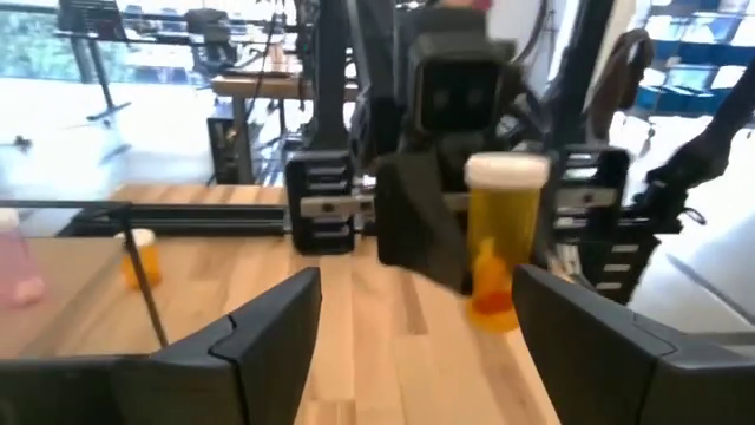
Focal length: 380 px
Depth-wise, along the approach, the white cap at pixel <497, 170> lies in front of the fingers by two centimetres.
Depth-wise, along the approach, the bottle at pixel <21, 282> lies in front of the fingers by twelve centimetres.
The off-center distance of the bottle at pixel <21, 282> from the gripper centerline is twenty-five centimetres left.
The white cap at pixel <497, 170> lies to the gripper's right.
